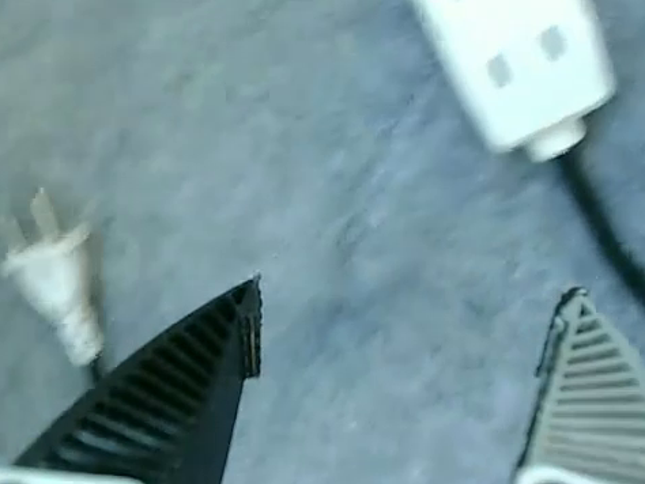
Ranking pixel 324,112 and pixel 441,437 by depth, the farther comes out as pixel 441,437.
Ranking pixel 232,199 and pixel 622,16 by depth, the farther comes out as pixel 232,199.
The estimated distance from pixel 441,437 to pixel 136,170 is 4.6 inches.
